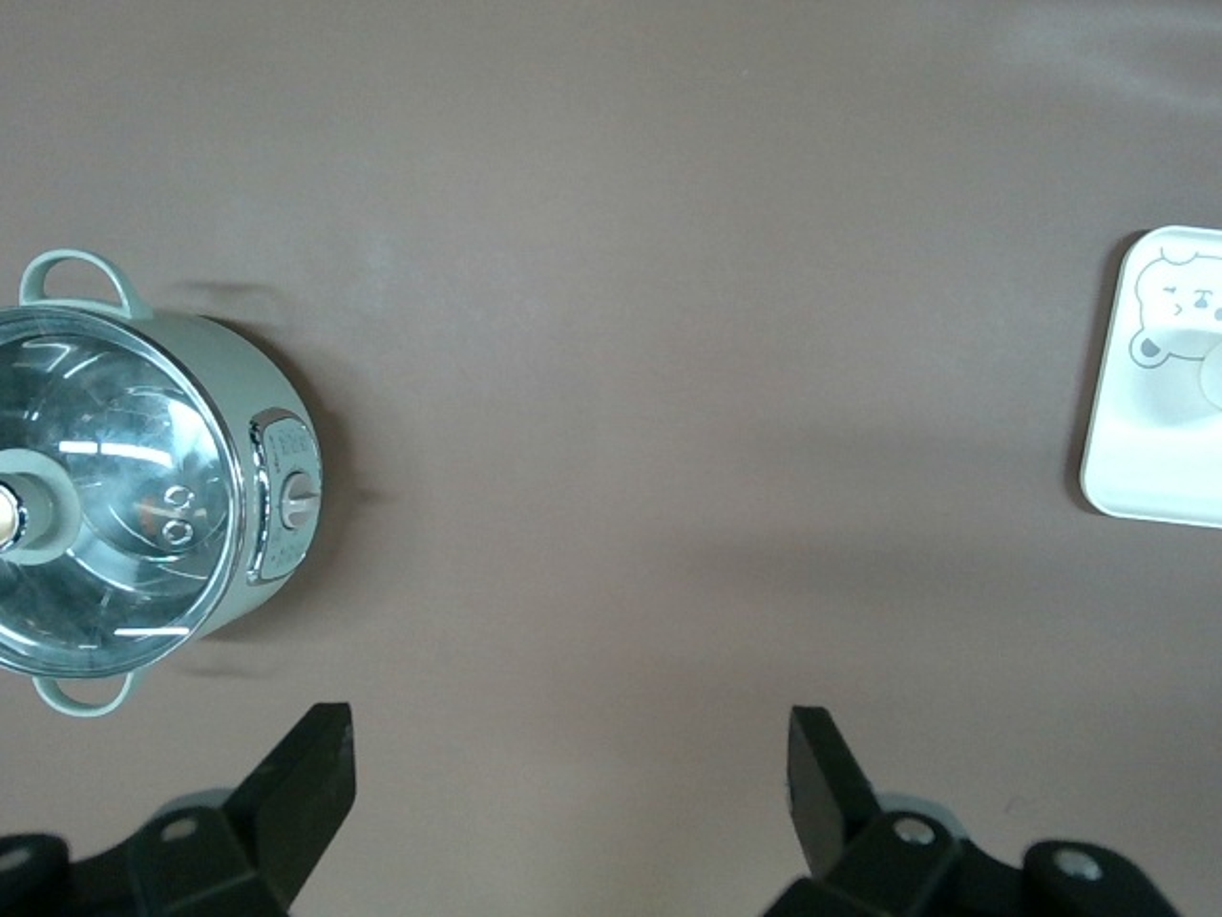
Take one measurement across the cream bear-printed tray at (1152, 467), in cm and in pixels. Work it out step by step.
Real size ≈ 21.9 cm
Edges: (1151, 234), (1151, 518)
Size in pixels = 518 - 234 = 284 px
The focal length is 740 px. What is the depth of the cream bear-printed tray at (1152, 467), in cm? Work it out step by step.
Distance from the camera = focal length · real size / size in pixels = 740 · 21.9 / 284 = 57.1 cm
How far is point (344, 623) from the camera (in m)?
0.617
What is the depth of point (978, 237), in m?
0.563
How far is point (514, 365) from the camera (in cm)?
58.6
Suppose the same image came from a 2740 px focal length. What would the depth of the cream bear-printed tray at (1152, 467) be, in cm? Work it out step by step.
Distance from the camera = focal length · real size / size in pixels = 2740 · 21.9 / 284 = 211.3 cm
